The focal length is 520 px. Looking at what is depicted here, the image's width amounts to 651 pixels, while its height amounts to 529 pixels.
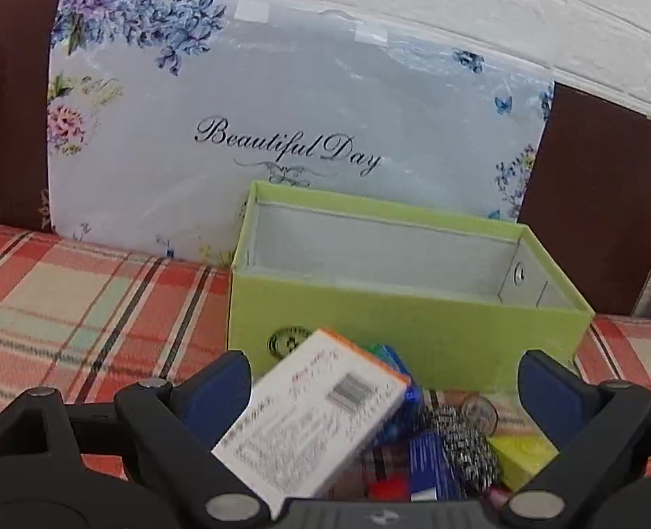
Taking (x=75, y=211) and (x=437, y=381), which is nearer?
(x=437, y=381)

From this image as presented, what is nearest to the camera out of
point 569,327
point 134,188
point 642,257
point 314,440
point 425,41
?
point 314,440

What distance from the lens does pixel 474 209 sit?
493 mm

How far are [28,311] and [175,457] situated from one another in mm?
372

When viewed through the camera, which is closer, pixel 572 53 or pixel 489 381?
pixel 489 381

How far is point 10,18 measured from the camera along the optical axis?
392 mm

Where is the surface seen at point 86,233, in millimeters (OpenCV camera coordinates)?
(-252, -29, 499)

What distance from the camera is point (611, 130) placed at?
1.507 ft

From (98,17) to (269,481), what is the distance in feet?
1.33

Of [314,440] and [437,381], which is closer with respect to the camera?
[314,440]

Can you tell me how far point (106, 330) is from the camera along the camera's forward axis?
14.93 inches

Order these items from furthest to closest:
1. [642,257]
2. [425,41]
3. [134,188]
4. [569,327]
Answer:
[642,257], [134,188], [425,41], [569,327]

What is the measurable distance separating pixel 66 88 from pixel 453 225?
1.305 ft

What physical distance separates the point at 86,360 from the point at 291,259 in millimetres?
224

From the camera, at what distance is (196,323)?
0.41 metres

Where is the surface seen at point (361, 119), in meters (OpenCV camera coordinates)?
(0.031, -0.130, 0.451)

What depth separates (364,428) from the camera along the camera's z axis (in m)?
0.27

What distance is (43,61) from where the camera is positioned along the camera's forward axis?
413 millimetres

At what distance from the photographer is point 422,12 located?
16.86 inches

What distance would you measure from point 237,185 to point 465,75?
236mm

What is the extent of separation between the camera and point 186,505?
6.5cm

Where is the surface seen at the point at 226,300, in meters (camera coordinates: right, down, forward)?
(-0.089, 0.032, 0.453)

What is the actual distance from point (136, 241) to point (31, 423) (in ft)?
1.45
